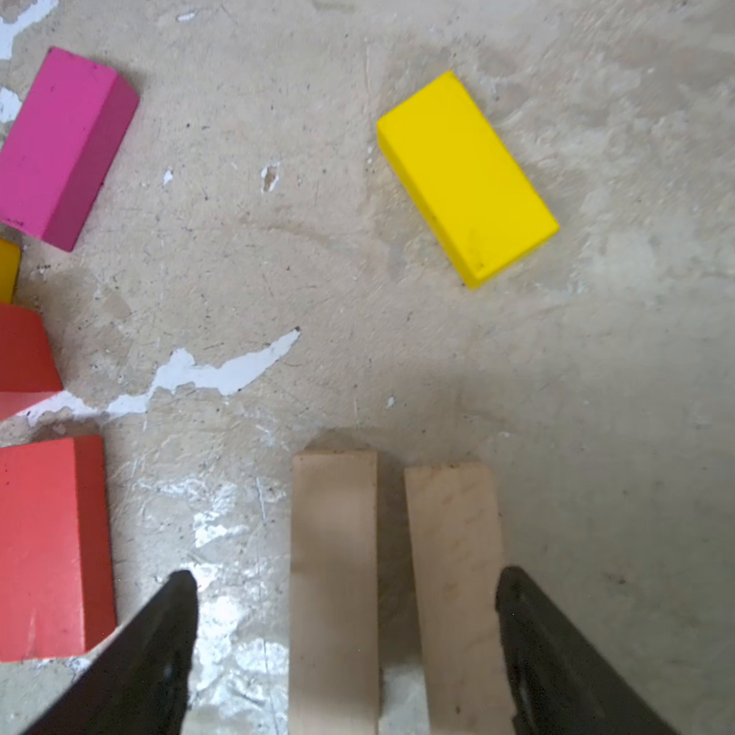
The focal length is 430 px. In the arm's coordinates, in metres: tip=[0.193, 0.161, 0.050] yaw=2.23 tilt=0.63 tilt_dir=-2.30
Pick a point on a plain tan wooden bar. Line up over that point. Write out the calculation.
Plain tan wooden bar: at (335, 614)
Spot straight below the gripper: (350, 563)
Error right in the image ≈ -0.004 m
Error up in the image ≈ -0.012 m
Image right, in the arm's axes = (cos(yaw), sin(yaw)) = (cos(2.23), sin(2.23)) = (-0.612, 0.790)
Image up, in the arm's axes = (-sin(yaw), cos(yaw)) = (-0.790, -0.612)
Move = error right × image right + error up × image up = -0.004 × (-0.612, 0.790) + (-0.012) × (-0.790, -0.612) = (0.012, 0.004) m
Goal = tip + move = (0.193, 0.161) + (0.012, 0.004) = (0.205, 0.165) m
Length of the move = √(0.012² + 0.004²) = 0.013 m
Lined up already (within 0.02 m)? 0.013 < 0.02, so yes
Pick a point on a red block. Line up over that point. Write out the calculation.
Red block: at (55, 614)
Spot straight below the gripper: (350, 563)
Error right in the image ≈ -0.090 m
Error up in the image ≈ -0.018 m
Image right, in the arm's axes = (cos(yaw), sin(yaw)) = (cos(2.23), sin(2.23)) = (-0.612, 0.790)
Image up, in the arm's axes = (-sin(yaw), cos(yaw)) = (-0.790, -0.612)
Move = error right × image right + error up × image up = -0.090 × (-0.612, 0.790) + (-0.018) × (-0.790, -0.612) = (0.069, -0.060) m
Goal = tip + move = (0.193, 0.161) + (0.069, -0.060) = (0.262, 0.101) m
Length of the move = √(0.069² + (-0.060)²) = 0.091 m
Lined up already (within 0.02 m)? 0.091 ≥ 0.02, so no
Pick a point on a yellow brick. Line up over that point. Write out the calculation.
Yellow brick: at (462, 177)
Spot straight below the gripper: (350, 563)
Error right in the image ≈ 0.034 m
Error up in the image ≈ 0.103 m
Image right, in the arm's axes = (cos(yaw), sin(yaw)) = (cos(2.23), sin(2.23)) = (-0.612, 0.790)
Image up, in the arm's axes = (-sin(yaw), cos(yaw)) = (-0.790, -0.612)
Move = error right × image right + error up × image up = 0.034 × (-0.612, 0.790) + 0.103 × (-0.790, -0.612) = (-0.102, -0.036) m
Goal = tip + move = (0.193, 0.161) + (-0.102, -0.036) = (0.091, 0.125) m
Length of the move = √((-0.102)² + (-0.036)²) = 0.108 m
Lined up already (within 0.02 m)? 0.108 ≥ 0.02, so no
